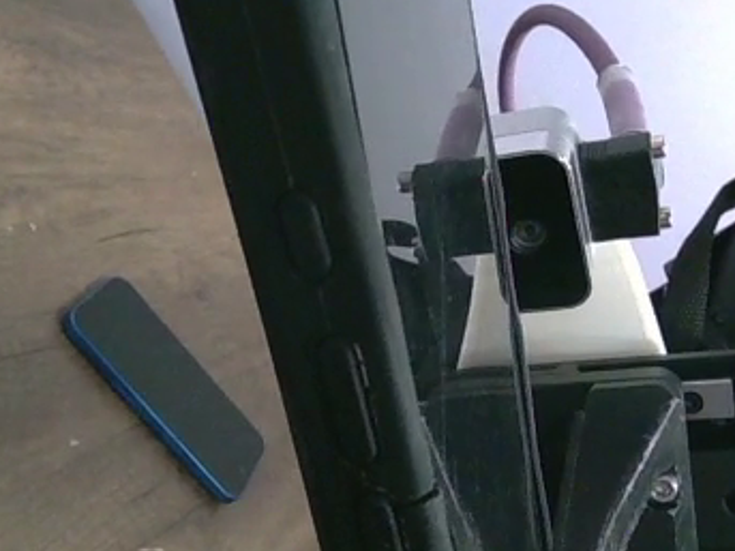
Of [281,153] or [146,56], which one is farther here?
[146,56]

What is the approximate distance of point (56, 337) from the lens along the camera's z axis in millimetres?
464

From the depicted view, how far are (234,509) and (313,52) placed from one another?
0.477 metres

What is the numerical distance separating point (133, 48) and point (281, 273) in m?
0.704

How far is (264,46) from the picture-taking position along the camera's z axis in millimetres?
65

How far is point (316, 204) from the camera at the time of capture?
68 millimetres

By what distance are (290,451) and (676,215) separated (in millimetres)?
379

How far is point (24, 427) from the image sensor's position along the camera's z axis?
41.1 centimetres

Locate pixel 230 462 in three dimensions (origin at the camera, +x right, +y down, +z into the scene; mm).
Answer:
(-84, 114, 512)

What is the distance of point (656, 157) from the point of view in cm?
18.6

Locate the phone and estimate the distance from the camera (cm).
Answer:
(339, 131), 6.7 cm

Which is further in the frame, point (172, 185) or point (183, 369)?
point (172, 185)

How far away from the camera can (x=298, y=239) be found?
69mm

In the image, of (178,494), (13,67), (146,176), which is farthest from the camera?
(146,176)

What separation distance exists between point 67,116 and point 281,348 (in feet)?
1.844

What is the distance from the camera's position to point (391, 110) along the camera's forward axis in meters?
0.086

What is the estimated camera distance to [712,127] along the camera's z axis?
686mm

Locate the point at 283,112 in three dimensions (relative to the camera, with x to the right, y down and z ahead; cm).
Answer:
(-0.6, -1.2, 6.6)
